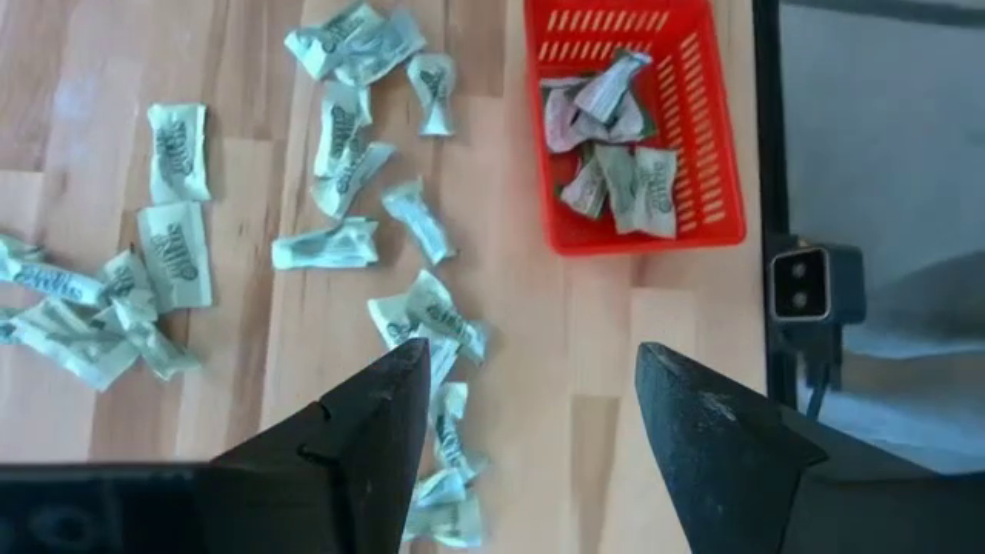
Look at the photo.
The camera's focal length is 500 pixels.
Prompt: If the packet at (179,176) were moved farther out on its current side of the gripper, which way would it go in the image, right or left?
Response: left

Prompt: Imagine wiping the image blank with a sideways stroke beginning at the left border. Does the packet at (179,176) vanish ahead of the centre point?
Response: yes

